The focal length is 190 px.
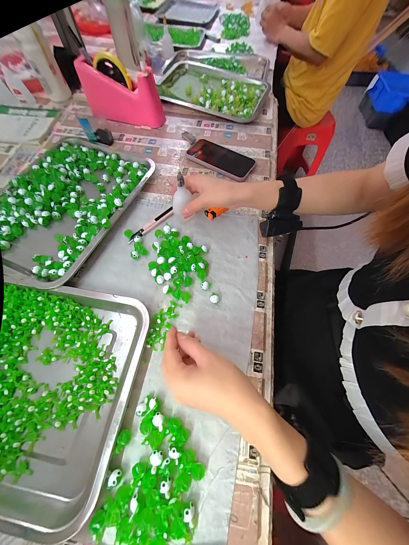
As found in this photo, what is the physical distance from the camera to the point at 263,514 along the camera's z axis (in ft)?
0.722

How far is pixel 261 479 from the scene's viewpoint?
0.759 feet

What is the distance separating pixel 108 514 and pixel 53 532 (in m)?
0.052

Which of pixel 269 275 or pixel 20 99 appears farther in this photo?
pixel 20 99

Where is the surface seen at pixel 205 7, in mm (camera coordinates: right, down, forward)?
(3, -1128, 828)

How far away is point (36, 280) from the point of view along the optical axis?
1.033 feet

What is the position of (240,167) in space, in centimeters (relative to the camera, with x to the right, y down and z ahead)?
(8.5, -25.1, 46.5)

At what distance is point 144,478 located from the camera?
221mm

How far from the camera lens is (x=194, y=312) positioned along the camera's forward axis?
12.50 inches

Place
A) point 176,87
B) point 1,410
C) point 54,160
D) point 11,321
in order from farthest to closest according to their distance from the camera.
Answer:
point 176,87
point 54,160
point 11,321
point 1,410

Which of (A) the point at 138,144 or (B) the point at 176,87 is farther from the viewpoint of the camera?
(B) the point at 176,87

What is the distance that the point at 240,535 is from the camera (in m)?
0.211

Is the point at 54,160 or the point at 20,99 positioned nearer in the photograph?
the point at 54,160

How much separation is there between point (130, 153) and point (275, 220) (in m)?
0.386

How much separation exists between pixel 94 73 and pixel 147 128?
152mm

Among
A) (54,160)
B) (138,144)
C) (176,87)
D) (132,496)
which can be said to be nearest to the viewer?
(132,496)

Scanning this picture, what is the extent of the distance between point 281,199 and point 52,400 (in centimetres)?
44.9

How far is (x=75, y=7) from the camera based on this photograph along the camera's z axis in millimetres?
913

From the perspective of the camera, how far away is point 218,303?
0.323m

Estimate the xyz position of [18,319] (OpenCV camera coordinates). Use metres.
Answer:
(-0.285, 0.073, 0.299)

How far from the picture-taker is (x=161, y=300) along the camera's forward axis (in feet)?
1.068

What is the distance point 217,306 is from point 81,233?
29.0cm

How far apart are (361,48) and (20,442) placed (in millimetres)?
1491
